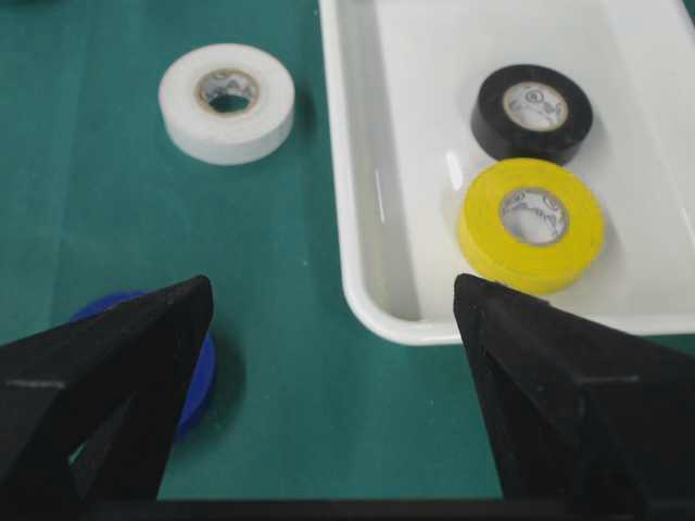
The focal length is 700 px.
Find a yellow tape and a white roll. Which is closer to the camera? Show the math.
Yellow tape: at (534, 268), depth ≈ 35.4 cm
White roll: at (213, 76), depth ≈ 40.9 cm
Comparison: 35.4 < 40.9
Answer: yellow tape
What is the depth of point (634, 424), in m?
0.079
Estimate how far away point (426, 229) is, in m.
0.384
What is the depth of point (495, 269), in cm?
35.8
